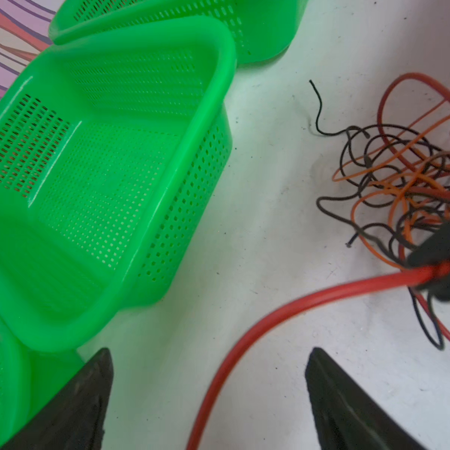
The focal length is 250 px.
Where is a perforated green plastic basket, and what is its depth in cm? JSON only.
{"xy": [78, 191], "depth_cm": 35.8}
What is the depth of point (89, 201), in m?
0.340
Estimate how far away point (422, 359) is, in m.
0.151
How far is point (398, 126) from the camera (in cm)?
20.5
